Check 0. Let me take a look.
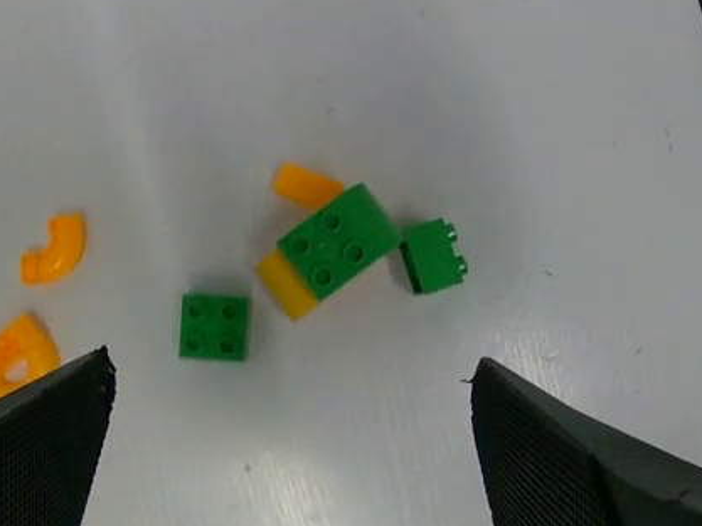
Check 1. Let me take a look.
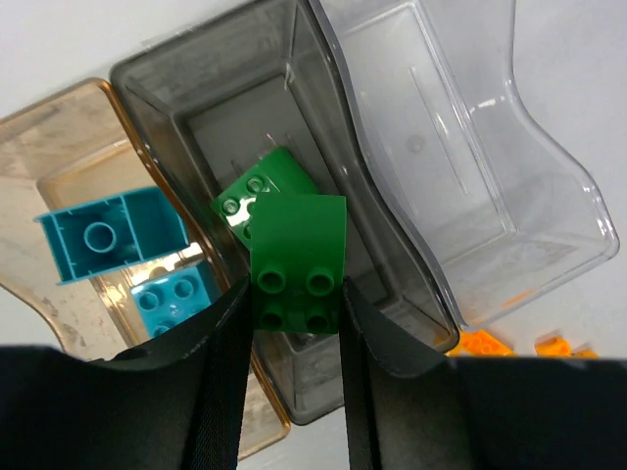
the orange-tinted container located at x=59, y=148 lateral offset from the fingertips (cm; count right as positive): -11.0
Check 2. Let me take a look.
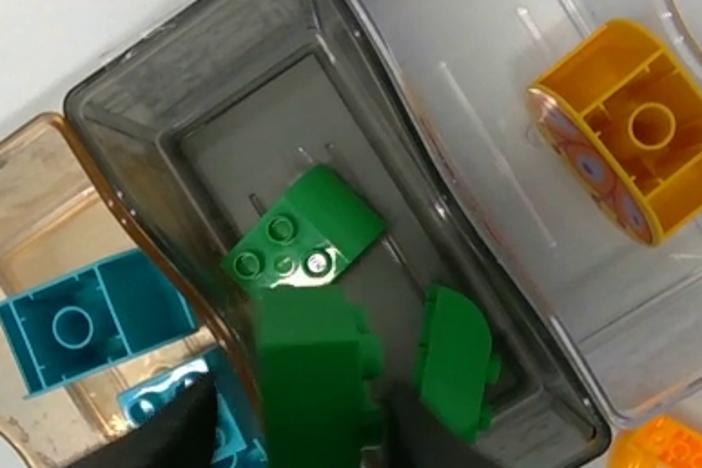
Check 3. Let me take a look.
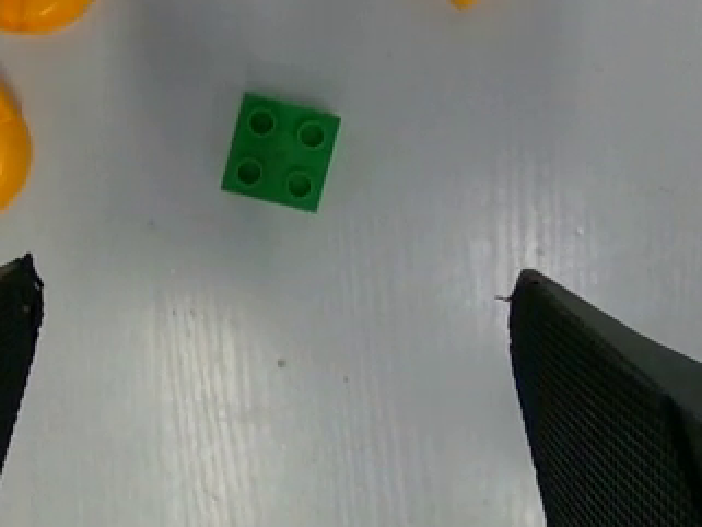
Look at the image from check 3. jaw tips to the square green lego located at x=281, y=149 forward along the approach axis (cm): 9.7
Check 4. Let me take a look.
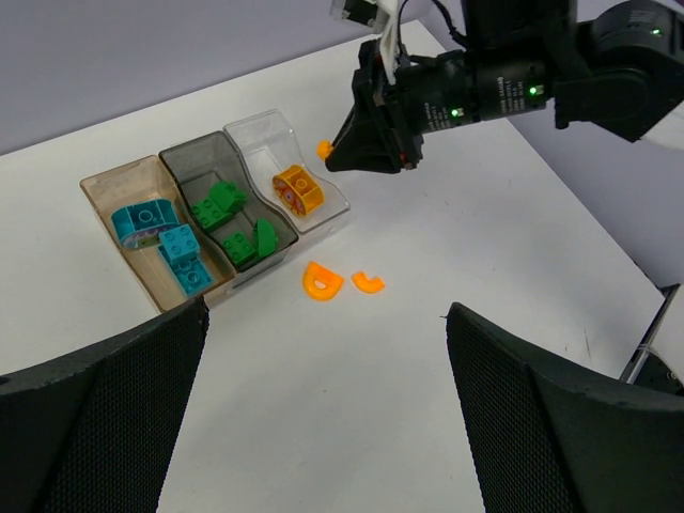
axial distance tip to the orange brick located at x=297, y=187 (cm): 31.4
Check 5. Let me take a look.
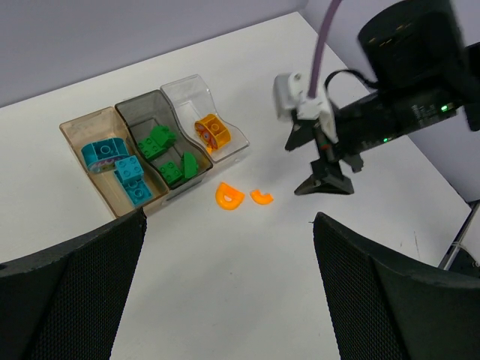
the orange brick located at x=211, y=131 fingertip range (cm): 38.2
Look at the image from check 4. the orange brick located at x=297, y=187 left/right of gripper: left
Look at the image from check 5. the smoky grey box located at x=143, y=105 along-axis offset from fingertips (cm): 32.4
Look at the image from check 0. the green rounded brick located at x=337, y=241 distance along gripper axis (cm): 10.9
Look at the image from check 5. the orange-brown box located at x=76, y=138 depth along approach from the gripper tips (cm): 24.5
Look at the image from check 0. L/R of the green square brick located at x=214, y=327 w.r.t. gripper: left
